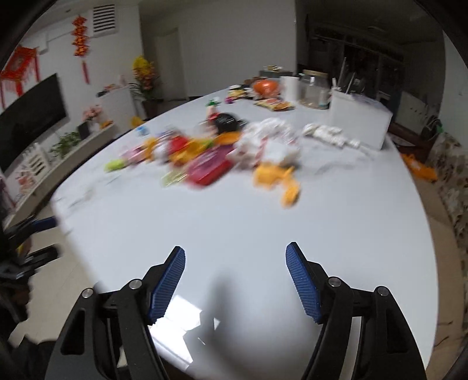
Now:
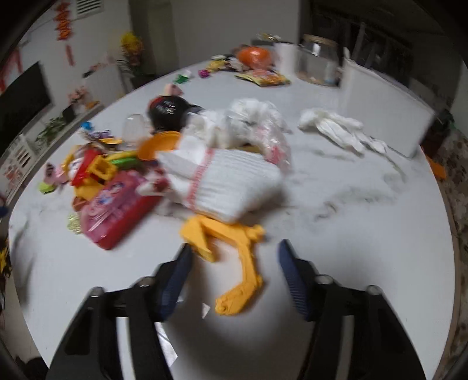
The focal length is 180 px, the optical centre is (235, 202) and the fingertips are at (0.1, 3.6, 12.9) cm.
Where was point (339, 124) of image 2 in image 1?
[327, 131]
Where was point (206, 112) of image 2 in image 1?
[252, 123]
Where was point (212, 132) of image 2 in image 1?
[261, 132]
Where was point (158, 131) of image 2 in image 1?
[223, 132]
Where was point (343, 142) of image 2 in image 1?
[329, 141]
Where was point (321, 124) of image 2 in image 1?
[315, 132]
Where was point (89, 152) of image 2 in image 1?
[177, 138]
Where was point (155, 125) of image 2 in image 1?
[219, 129]
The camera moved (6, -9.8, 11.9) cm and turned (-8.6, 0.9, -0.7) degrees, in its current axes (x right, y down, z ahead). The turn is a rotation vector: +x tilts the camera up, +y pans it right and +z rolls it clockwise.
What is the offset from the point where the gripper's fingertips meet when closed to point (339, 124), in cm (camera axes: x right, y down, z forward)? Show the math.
Match in image 1: (327, 131)
Lens distortion: too large to triangulate
Estimated depth ≈ 19.1 cm
Right of the camera ≈ 13.7 cm
Down from the camera ≈ -10.3 cm
Offset = (right, down, depth) − fingertips = (13.7, -10.3, 19.1) − (0.1, 3.6, 12.9) = (13.6, -13.9, 6.2) cm
Between the fingers? no
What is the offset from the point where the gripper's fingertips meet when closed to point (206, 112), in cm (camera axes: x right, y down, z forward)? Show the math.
Match in image 1: (252, 123)
Lens distortion: too large to triangulate
Estimated depth ≈ 16.3 cm
Right of the camera ≈ -2.9 cm
Down from the camera ≈ -9.0 cm
Offset = (right, down, depth) − fingertips = (-2.9, -9.0, 16.3) − (0.1, 3.6, 12.9) = (-3.0, -12.6, 3.4) cm
Between the fingers? no
